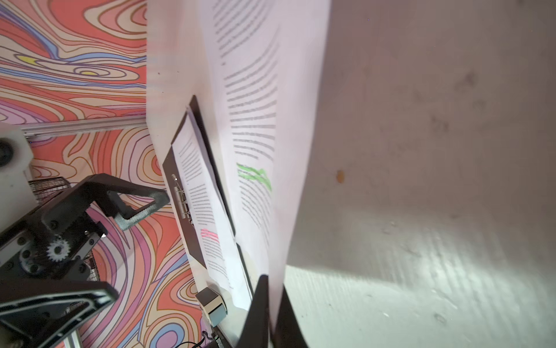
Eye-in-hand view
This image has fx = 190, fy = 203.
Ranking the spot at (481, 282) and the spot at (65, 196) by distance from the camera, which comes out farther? the spot at (65, 196)
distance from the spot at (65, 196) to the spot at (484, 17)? 29.6 centimeters
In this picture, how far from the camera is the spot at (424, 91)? 7.6 centimeters
